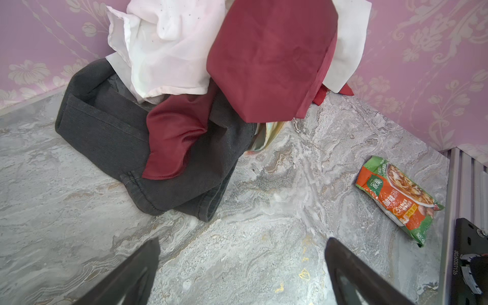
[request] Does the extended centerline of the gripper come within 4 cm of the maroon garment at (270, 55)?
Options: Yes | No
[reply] No
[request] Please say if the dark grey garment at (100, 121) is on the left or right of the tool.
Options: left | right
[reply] left
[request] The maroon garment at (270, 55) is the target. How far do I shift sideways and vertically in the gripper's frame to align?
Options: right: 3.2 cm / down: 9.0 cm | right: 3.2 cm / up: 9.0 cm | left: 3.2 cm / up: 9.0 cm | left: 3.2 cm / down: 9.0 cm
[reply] right: 3.2 cm / up: 9.0 cm
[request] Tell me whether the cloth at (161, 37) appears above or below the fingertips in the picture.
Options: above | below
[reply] above
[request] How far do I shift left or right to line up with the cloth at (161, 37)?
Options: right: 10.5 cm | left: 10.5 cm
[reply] left: 10.5 cm
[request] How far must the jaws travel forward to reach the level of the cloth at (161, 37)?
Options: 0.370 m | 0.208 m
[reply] 0.208 m
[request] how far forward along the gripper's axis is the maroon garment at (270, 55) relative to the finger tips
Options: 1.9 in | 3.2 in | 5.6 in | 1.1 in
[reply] 5.6 in
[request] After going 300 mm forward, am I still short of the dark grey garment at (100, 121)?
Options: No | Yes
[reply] No
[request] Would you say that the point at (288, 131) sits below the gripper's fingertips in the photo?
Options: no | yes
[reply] no
